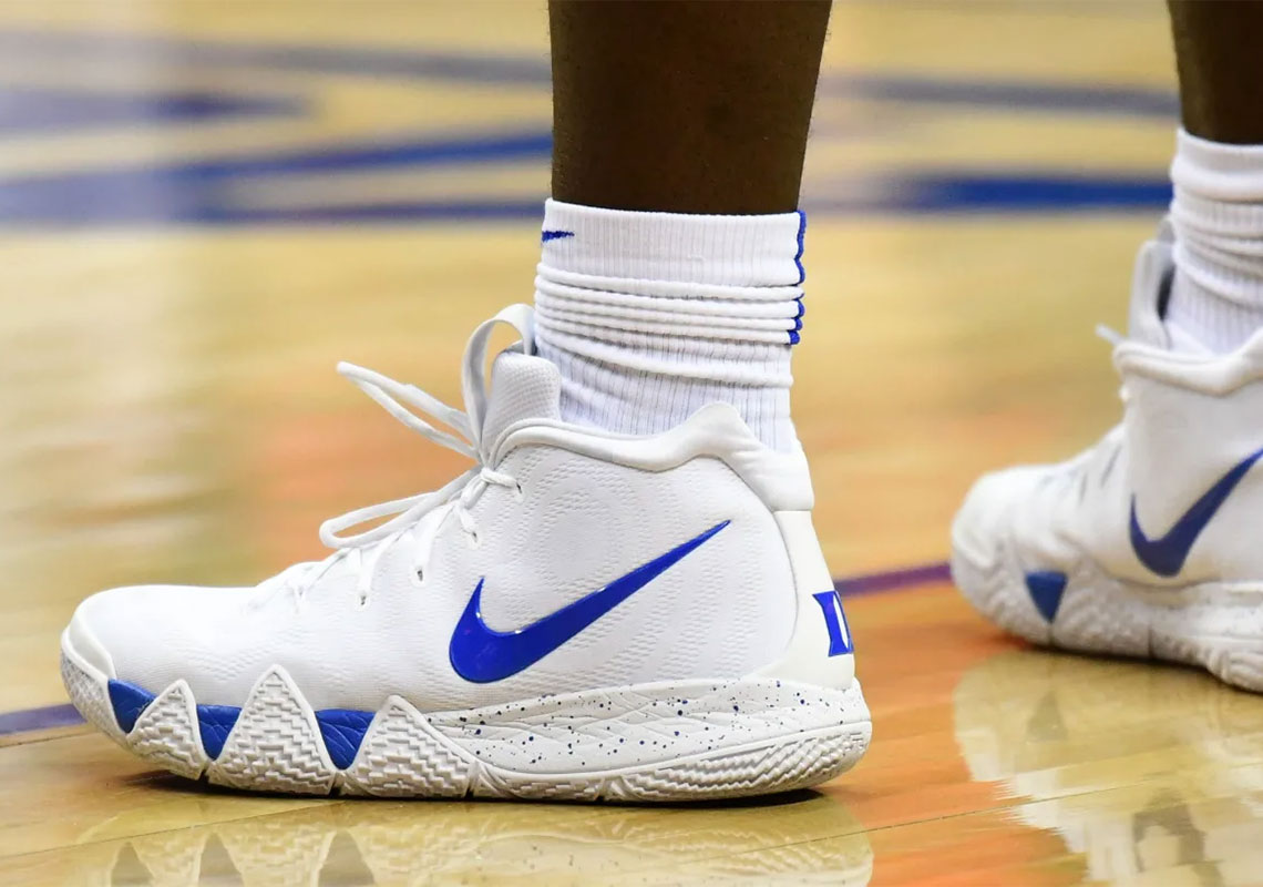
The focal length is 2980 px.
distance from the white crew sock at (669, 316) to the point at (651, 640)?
12.7cm
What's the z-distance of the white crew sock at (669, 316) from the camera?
116.7cm
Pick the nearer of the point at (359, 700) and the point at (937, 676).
the point at (359, 700)
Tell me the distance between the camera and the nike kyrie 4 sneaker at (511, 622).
117.8cm
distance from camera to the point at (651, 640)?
116.8cm
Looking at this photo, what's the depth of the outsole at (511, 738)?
117.7cm
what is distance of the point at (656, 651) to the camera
116.7cm
